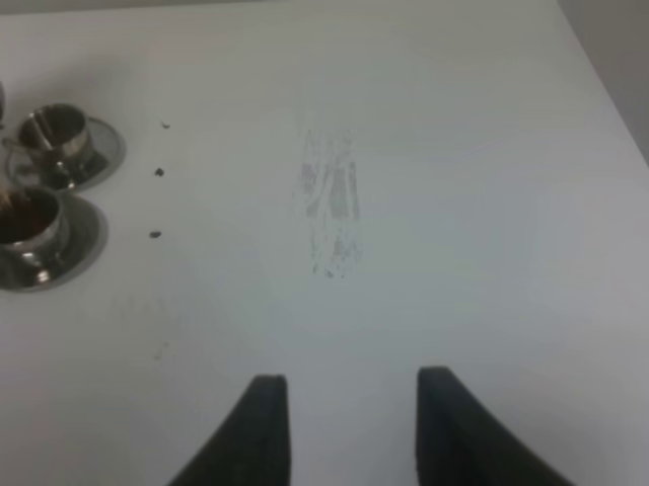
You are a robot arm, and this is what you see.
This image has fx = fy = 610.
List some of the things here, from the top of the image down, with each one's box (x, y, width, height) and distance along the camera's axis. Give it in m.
- metal cup: [3, 103, 91, 85], 0.517 m
- metal saucer: [5, 117, 121, 75], 0.524 m
- metal cup: [0, 187, 70, 84], 0.450 m
- metal saucer: [0, 194, 107, 98], 0.468 m

